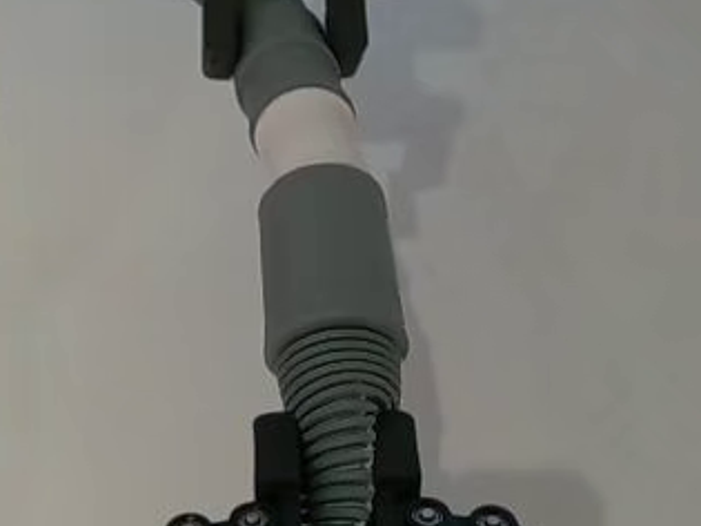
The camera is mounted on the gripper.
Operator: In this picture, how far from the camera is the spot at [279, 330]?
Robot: Approximately 176 millimeters
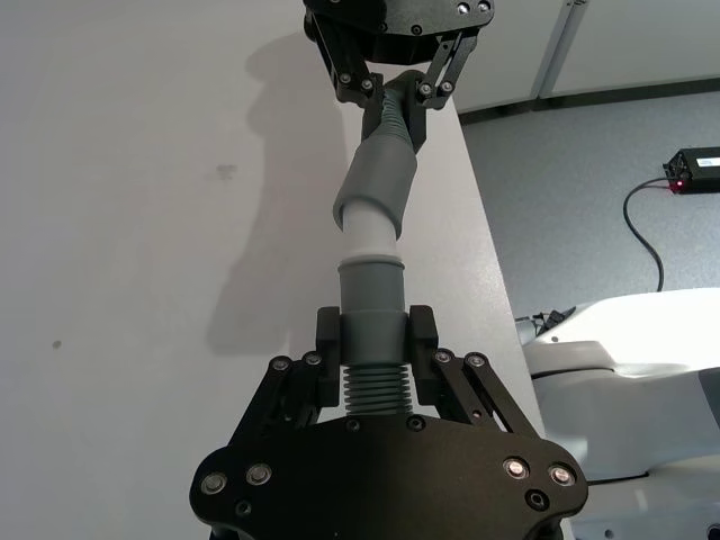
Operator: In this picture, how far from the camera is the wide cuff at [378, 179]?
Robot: Approximately 184 millimeters
